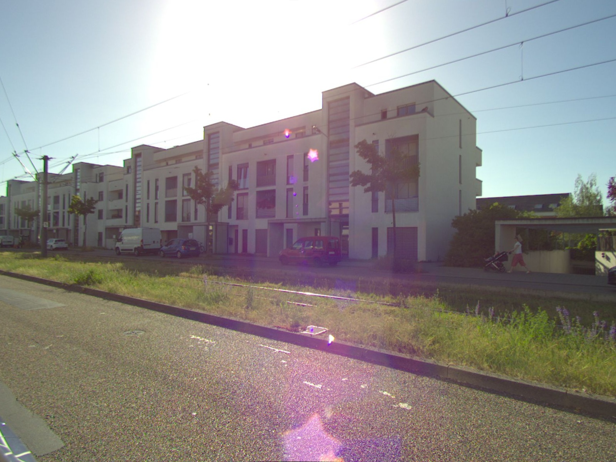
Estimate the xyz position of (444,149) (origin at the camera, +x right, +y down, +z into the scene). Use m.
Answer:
(10.12, -5.90, 28.76)

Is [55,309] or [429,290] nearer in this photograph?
[55,309]

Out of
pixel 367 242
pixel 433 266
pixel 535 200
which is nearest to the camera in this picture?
pixel 433 266

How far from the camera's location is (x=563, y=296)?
10619 mm

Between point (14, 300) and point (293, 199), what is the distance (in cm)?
2499

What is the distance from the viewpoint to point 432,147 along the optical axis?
26.8m

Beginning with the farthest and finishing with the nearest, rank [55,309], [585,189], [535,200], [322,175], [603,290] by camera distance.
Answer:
[535,200] > [585,189] > [322,175] > [603,290] > [55,309]

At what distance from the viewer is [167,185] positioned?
4549 cm

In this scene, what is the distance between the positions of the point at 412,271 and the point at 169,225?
33.4 m

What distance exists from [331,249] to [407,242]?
7.31m

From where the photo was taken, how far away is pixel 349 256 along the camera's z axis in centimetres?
2911

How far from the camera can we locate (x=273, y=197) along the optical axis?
36.3m

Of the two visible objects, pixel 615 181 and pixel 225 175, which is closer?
pixel 615 181

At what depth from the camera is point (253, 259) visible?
29.7 metres

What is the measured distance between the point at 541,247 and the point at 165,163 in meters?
42.5

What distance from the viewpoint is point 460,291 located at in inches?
464

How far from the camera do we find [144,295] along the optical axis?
8465 mm

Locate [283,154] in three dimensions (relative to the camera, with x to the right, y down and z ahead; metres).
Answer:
(-2.11, -6.50, 33.60)

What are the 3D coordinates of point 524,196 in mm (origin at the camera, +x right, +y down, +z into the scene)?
(38222, -6010, 68955)

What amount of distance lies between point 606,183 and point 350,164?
18.2 meters

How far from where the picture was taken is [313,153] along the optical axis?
3160 cm

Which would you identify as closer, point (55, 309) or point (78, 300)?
point (55, 309)

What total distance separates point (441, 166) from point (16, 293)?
25.9 meters
